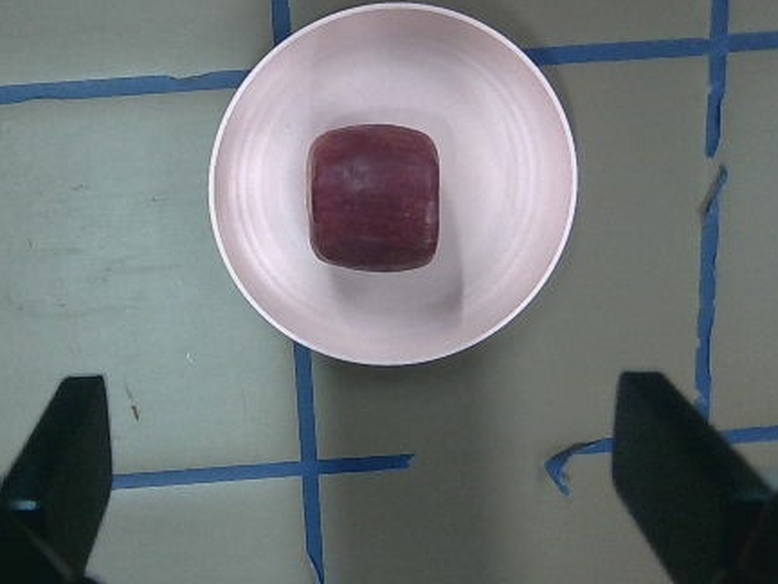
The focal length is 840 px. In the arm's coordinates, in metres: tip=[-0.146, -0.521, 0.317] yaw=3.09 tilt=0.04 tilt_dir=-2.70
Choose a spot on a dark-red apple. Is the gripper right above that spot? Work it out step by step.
Dark-red apple: pixel (375, 197)
Where the gripper would land: (315, 177)
Gap right in the picture ≈ 0.027 m
Gap up in the picture ≈ -0.009 m
Picture right, in the arm's axes = (cos(yaw), sin(yaw)) = (cos(3.09), sin(3.09)) = (-0.999, 0.052)
Picture up, in the arm's axes = (-sin(yaw), cos(yaw)) = (-0.052, -0.999)
Move = gap right * picture right + gap up * picture up = 0.027 * (-0.999, 0.052) + (-0.009) * (-0.052, -0.999) = (-0.027, 0.010) m
Goal = tip + move = (-0.146, -0.521) + (-0.027, 0.010) = (-0.173, -0.511) m
Length of the move = sqrt((-0.027)^2 + 0.010^2) = 0.029 m
Lined up (within 0.02 m)? 0.029 >= 0.02, so no
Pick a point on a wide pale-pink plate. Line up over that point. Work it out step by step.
Wide pale-pink plate: pixel (510, 197)
Where the gripper would land: (315, 177)
Gap right in the picture ≈ 0.110 m
Gap up in the picture ≈ -0.024 m
Picture right, in the arm's axes = (cos(yaw), sin(yaw)) = (cos(3.09), sin(3.09)) = (-0.999, 0.052)
Picture up, in the arm's axes = (-sin(yaw), cos(yaw)) = (-0.052, -0.999)
Move = gap right * picture right + gap up * picture up = 0.110 * (-0.999, 0.052) + (-0.024) * (-0.052, -0.999) = (-0.109, 0.030) m
Goal = tip + move = (-0.146, -0.521) + (-0.109, 0.030) = (-0.255, -0.491) m
Length of the move = sqrt((-0.109)^2 + 0.030^2) = 0.113 m
Already lined up (within 0.02 m)? 0.113 >= 0.02, so no
